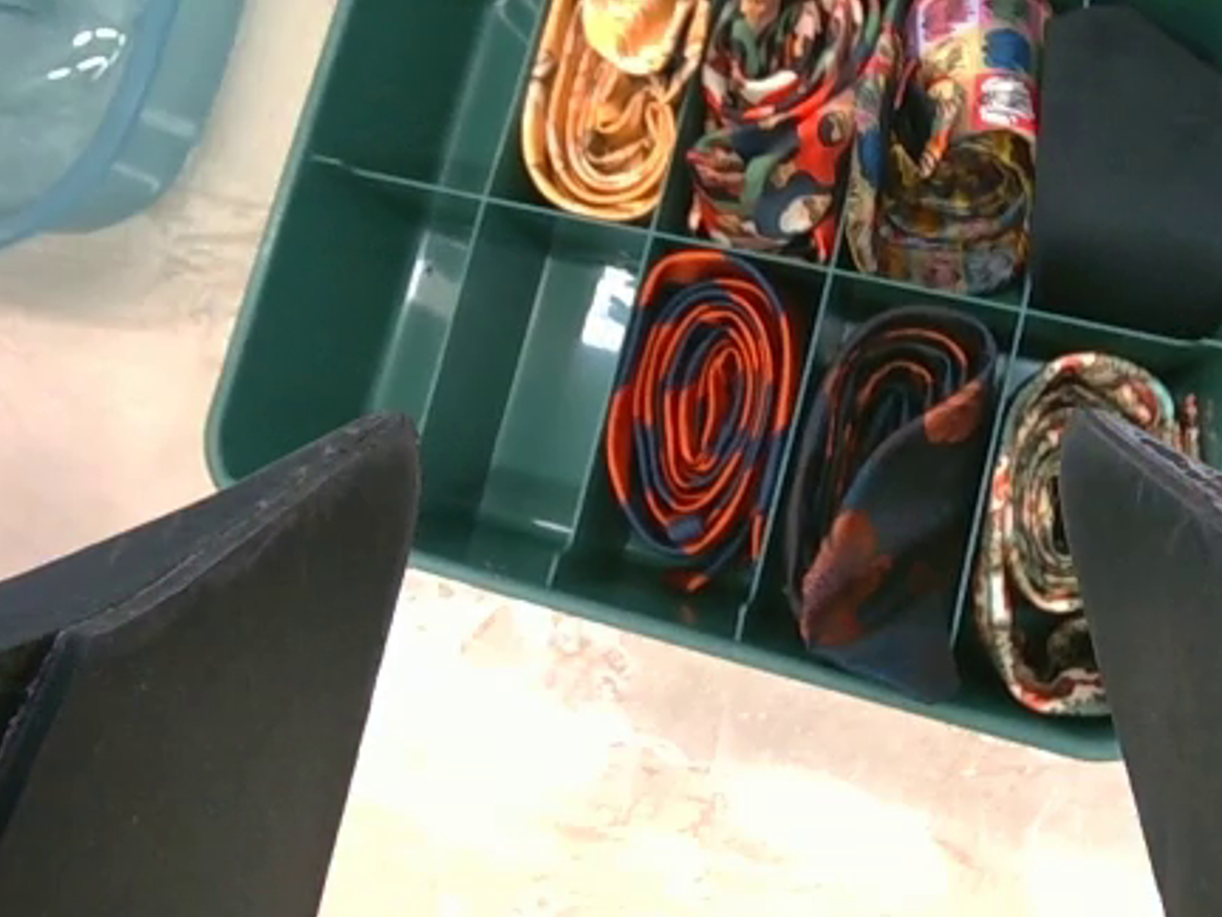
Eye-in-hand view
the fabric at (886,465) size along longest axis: 4 inches
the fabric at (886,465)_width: 2 inches
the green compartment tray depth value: 17 inches
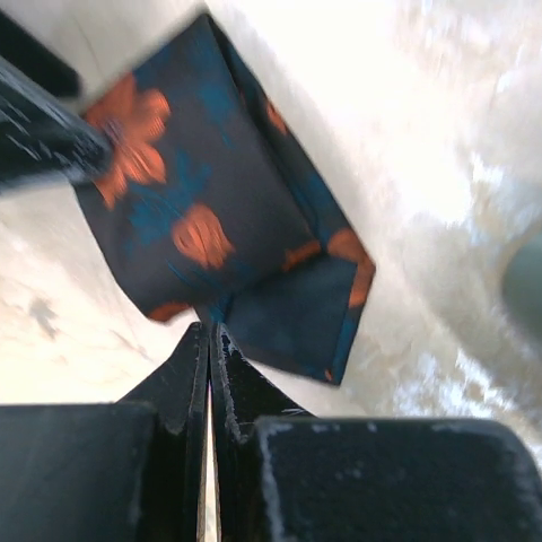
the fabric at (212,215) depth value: 6 inches
